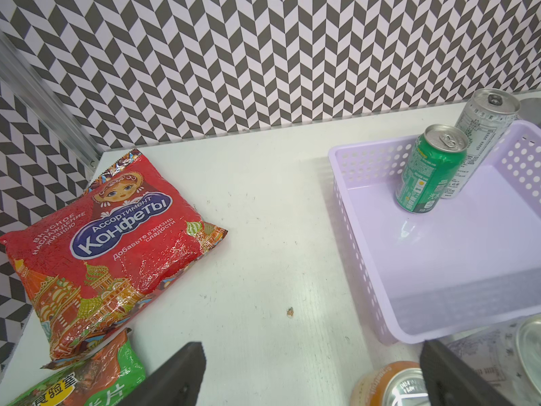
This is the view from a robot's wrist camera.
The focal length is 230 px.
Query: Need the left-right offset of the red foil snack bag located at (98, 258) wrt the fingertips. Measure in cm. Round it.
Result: Left: 27 centimeters
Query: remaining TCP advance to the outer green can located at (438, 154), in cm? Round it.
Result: 23 centimeters
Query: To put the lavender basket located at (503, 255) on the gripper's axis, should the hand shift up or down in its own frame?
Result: Down
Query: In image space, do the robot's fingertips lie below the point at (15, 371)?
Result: No
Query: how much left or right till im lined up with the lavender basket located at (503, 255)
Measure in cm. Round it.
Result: Right: 29 centimeters
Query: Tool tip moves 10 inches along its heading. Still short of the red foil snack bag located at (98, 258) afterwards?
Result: No
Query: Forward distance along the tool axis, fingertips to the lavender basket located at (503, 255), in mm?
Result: 208 millimeters
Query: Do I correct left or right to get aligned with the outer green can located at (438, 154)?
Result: Right
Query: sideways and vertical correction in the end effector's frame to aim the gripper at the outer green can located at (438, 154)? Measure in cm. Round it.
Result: Right: 17 centimeters, up: 3 centimeters
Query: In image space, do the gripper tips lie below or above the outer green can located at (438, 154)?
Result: Below
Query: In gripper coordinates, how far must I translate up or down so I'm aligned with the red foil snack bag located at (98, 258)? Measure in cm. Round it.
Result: Down: 9 centimeters
